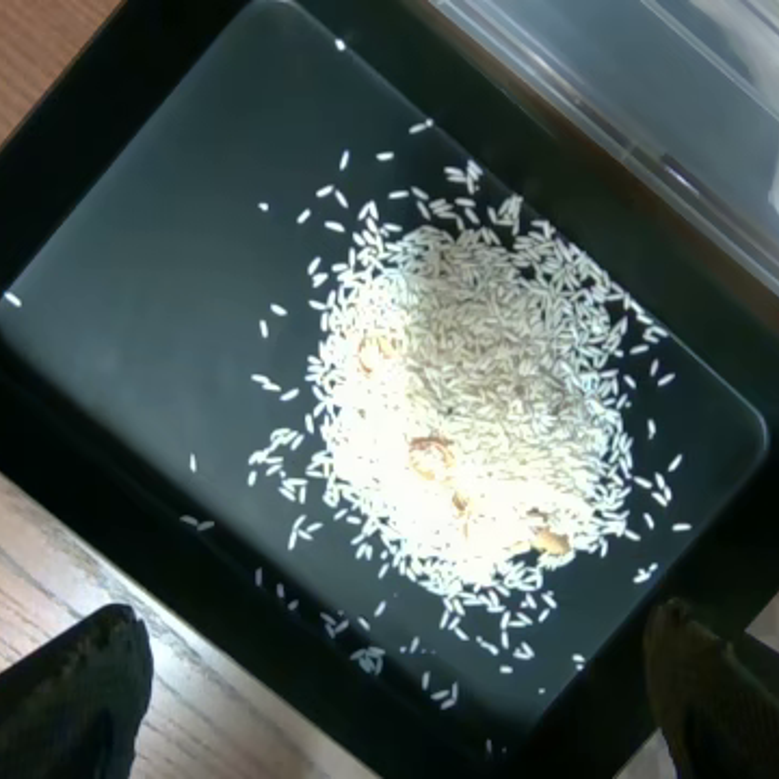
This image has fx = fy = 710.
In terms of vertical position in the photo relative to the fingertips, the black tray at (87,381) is further up.
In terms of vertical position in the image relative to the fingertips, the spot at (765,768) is further down.
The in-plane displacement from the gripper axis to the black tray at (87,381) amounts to 11 cm to the left and 3 cm down.
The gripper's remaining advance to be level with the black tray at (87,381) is 15 cm.
